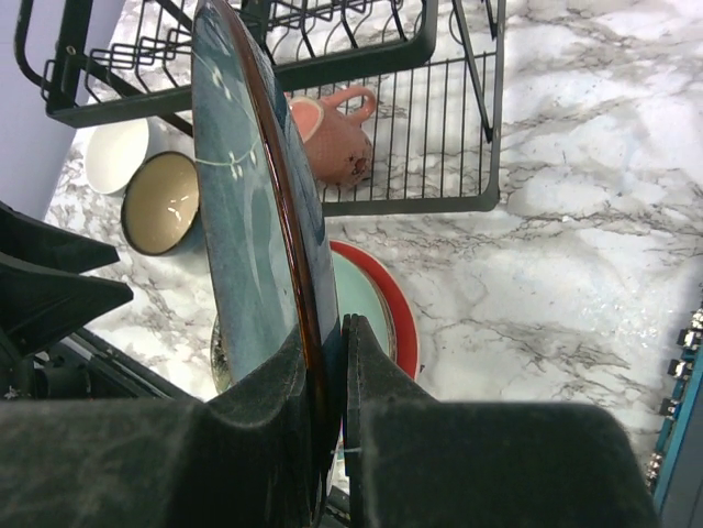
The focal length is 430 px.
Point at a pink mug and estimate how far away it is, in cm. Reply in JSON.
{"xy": [337, 147], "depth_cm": 38.2}
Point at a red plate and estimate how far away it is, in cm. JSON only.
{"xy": [403, 321], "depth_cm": 38.6}
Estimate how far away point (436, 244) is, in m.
0.418
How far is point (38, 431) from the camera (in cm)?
3.2
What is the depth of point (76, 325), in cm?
30.7
